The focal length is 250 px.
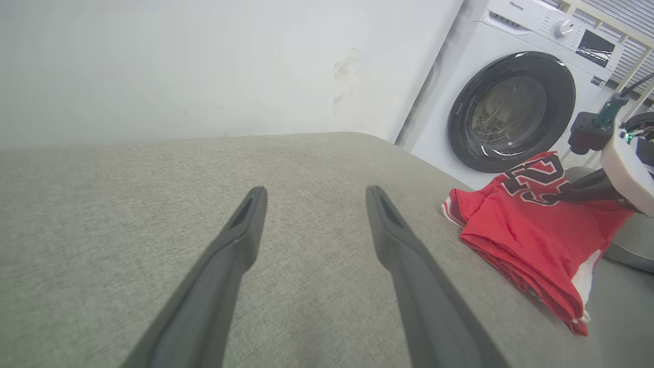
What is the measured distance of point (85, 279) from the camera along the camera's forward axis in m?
0.134

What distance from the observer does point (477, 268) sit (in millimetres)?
264

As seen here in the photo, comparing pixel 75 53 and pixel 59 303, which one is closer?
pixel 59 303

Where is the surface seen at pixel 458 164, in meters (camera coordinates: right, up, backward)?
(0.569, 0.041, -1.077)

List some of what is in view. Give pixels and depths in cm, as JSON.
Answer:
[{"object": "washing machine", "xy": [511, 109], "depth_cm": 97.7}, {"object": "garment", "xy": [531, 225], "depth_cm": 29.9}]

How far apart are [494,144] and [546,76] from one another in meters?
0.295

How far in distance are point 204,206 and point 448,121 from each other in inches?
39.68

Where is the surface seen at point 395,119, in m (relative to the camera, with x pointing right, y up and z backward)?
(0.284, 0.229, -1.042)

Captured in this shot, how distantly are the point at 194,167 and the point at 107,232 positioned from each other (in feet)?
0.363

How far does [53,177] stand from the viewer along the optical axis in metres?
0.195

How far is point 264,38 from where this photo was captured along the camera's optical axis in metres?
0.513

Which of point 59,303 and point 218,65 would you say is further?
point 218,65

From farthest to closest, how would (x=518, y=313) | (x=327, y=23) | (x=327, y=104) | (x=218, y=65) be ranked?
(x=327, y=104) → (x=327, y=23) → (x=218, y=65) → (x=518, y=313)

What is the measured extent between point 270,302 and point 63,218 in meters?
0.154

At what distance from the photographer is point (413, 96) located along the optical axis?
1.043 m

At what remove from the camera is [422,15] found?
2.681ft

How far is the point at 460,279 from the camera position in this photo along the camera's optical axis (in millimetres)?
238

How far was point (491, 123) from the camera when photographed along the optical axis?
3.326 feet
